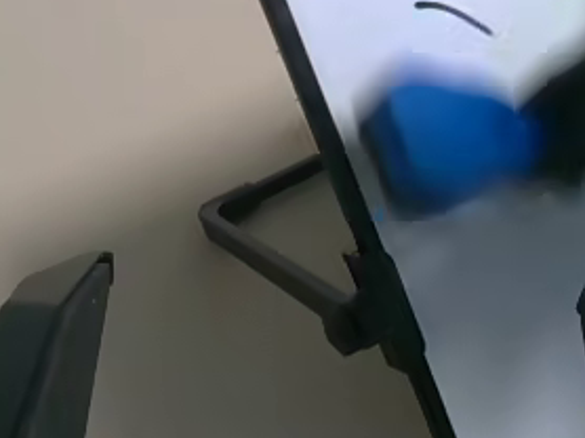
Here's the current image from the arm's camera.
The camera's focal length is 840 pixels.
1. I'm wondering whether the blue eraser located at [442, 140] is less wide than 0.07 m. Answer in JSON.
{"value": true}
